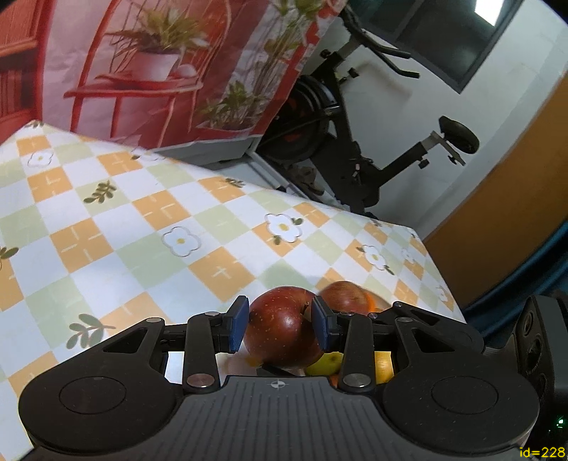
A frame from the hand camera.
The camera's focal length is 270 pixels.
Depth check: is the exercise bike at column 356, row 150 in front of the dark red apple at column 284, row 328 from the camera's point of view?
No.
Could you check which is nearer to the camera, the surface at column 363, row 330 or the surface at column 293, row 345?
surface at column 363, row 330
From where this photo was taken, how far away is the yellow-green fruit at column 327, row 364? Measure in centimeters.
21.2
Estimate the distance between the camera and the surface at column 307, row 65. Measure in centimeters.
112.1
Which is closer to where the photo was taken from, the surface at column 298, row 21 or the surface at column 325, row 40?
surface at column 298, row 21
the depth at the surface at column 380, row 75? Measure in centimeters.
116.0
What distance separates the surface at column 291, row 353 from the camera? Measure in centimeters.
14.6
